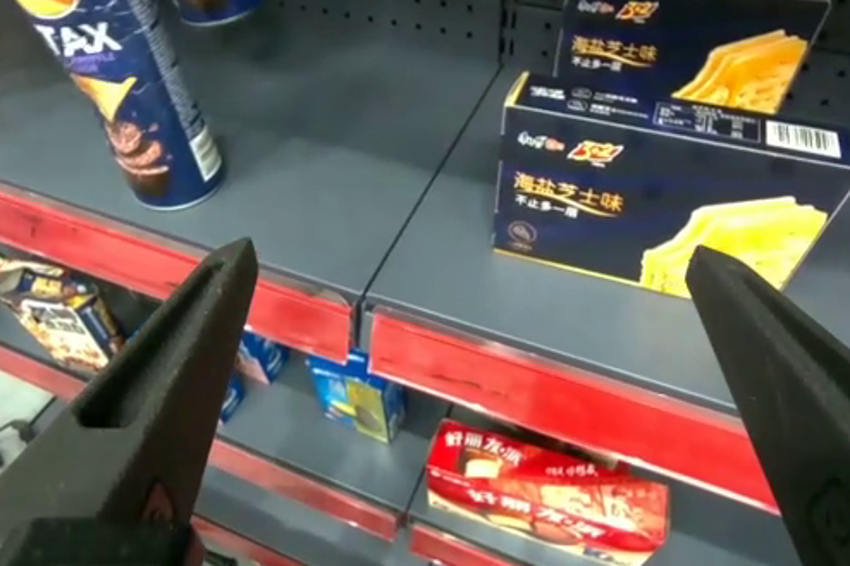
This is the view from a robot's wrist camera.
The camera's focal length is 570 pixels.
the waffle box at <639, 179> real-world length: 17.1 cm.
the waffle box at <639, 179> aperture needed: 11.2 cm.
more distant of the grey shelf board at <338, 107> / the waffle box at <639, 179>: The grey shelf board.
